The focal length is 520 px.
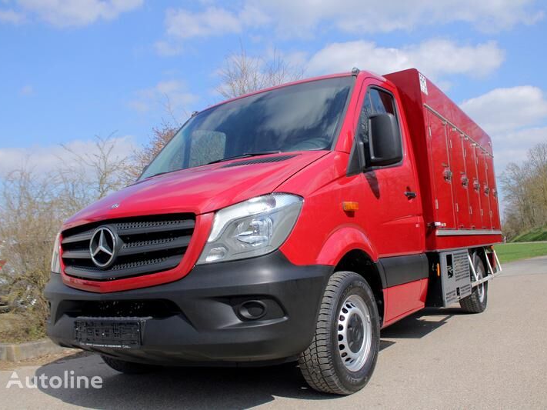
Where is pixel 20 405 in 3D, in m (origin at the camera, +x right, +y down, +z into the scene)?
(-1.95, 1.55, 4.02)

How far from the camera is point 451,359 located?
188 inches

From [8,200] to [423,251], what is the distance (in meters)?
5.03

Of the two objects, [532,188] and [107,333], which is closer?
[107,333]

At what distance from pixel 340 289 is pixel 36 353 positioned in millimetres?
4097

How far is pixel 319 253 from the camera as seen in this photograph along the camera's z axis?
136 inches

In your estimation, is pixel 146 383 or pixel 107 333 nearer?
pixel 107 333

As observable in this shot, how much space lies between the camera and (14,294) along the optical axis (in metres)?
6.33

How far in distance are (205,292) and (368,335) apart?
153 cm

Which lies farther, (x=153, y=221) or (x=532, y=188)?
(x=532, y=188)

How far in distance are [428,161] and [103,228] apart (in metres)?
3.50

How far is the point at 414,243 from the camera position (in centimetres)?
512

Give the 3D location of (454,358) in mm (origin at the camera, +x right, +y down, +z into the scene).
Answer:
(1696, 1444, 4800)

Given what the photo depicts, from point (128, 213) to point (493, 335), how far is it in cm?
449

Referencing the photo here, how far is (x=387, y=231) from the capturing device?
4526 mm

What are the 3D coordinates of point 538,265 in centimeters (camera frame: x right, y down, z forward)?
(954, 216, 1838)

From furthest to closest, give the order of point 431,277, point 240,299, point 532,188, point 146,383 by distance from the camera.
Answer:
point 532,188
point 431,277
point 146,383
point 240,299

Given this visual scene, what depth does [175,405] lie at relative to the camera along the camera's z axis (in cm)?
379

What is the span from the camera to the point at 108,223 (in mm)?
3484

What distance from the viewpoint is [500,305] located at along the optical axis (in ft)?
28.2

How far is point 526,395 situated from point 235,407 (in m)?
2.05

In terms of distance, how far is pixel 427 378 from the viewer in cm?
412

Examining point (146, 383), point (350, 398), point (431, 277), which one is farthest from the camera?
point (431, 277)
